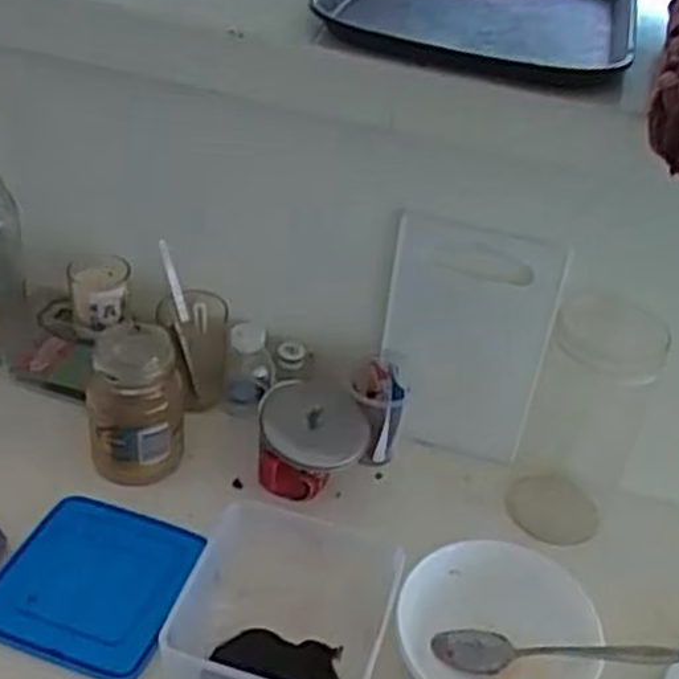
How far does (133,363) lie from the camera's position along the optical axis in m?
0.738

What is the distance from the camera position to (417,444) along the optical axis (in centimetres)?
85.2

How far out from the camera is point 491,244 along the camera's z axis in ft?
2.424

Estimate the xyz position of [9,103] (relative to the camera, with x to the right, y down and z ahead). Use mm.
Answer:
(-272, -195, 758)

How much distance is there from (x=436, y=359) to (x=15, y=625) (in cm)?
39.2

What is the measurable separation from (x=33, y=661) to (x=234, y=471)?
22.6 cm

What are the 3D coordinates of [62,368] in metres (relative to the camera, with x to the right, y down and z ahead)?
(-0.254, 0.027, 0.849)

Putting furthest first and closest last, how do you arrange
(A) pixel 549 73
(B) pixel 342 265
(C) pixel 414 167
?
(B) pixel 342 265, (C) pixel 414 167, (A) pixel 549 73

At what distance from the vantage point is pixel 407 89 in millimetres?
661

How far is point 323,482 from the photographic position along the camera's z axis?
80.1cm

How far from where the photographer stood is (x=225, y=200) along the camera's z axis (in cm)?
78.2

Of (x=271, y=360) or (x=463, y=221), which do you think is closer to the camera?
(x=463, y=221)

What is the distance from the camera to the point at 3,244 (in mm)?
829

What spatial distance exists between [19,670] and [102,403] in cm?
20.5

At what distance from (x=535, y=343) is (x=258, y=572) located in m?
0.288

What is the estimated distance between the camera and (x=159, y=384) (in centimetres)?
73.9

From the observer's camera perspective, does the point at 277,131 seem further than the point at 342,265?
No

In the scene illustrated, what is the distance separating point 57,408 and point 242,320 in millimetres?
201

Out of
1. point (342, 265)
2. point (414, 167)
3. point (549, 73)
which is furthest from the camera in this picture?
point (342, 265)

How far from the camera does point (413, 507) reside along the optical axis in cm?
81.7

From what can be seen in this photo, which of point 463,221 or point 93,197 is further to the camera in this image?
point 93,197

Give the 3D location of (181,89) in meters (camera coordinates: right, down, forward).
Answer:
(-0.123, -0.195, 0.710)

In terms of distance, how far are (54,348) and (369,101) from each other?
37.8 centimetres
